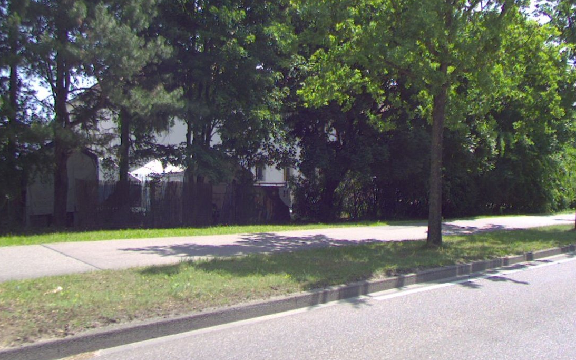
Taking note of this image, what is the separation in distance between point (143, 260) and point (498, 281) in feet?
19.2

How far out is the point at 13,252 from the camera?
8764 millimetres

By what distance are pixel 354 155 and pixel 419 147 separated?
3140 millimetres

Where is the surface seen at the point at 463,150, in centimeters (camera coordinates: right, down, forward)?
(741, -120, 2288)

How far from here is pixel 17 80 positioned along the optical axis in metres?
17.3

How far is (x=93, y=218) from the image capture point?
1883cm

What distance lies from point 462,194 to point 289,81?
561 inches

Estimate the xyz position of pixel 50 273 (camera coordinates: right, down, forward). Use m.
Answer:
(-3.49, 1.32, 7.42)

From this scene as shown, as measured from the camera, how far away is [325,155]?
20.5 metres

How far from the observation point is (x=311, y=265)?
876cm

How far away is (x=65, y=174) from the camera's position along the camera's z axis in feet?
69.1

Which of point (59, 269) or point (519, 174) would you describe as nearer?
point (59, 269)

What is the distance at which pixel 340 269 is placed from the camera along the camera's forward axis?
8542mm

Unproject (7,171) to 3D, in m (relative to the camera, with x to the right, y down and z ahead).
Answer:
(-9.03, -0.26, 16.17)

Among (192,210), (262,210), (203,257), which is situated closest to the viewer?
(203,257)

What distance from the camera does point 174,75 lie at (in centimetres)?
1924

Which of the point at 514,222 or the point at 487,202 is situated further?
the point at 487,202

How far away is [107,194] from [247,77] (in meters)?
6.71

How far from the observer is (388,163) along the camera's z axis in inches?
848

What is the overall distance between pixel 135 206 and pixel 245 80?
639cm

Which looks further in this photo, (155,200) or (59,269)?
(155,200)

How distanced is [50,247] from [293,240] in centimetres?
533

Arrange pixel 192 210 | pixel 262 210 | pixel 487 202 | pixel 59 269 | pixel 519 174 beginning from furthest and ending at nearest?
pixel 487 202 → pixel 519 174 → pixel 262 210 → pixel 192 210 → pixel 59 269
